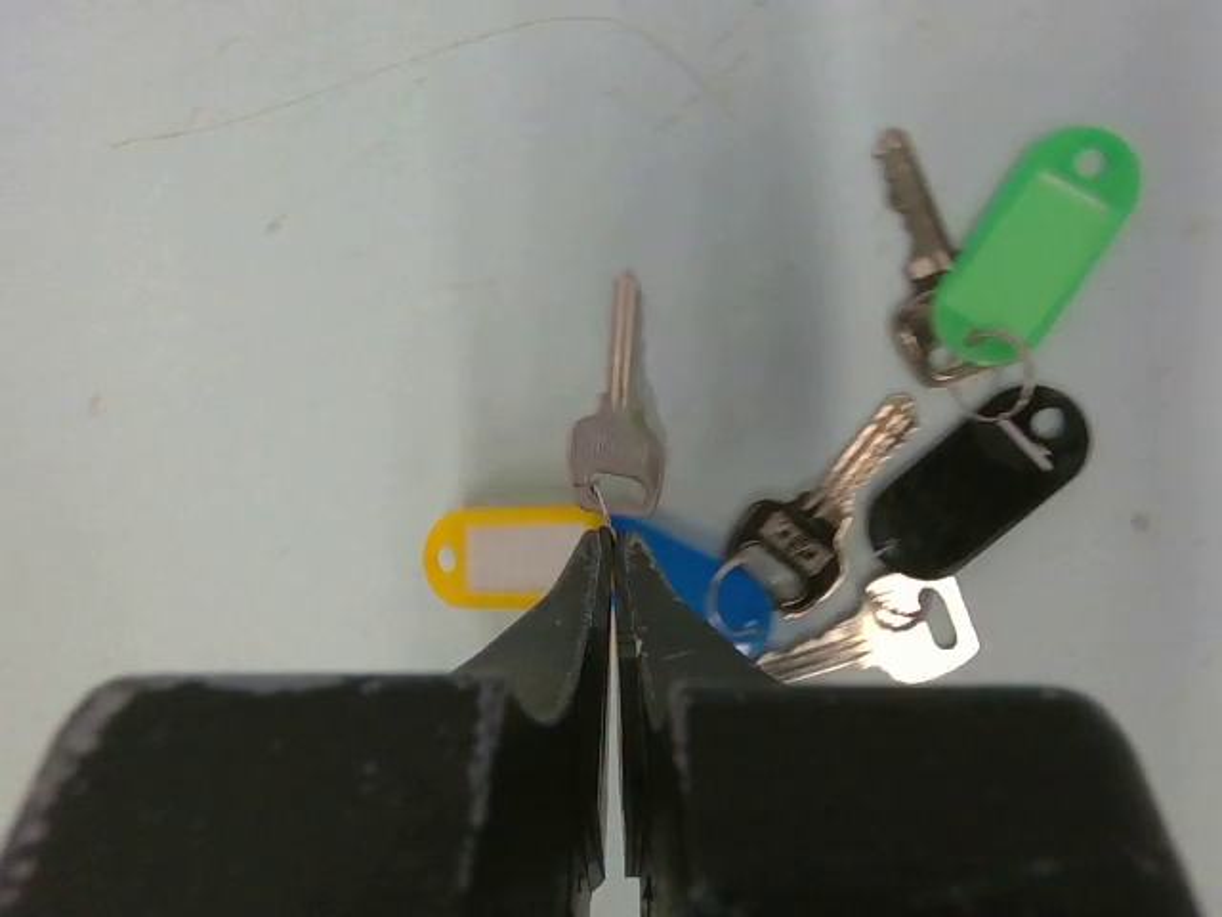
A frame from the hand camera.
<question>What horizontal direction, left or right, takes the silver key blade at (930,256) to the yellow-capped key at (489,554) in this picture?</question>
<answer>Left</answer>
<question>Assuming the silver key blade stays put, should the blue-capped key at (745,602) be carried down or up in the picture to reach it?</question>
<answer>Up</answer>
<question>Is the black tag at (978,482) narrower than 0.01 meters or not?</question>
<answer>No</answer>
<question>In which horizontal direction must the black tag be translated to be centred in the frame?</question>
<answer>Left</answer>
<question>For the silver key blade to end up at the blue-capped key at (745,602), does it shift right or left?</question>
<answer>Left</answer>
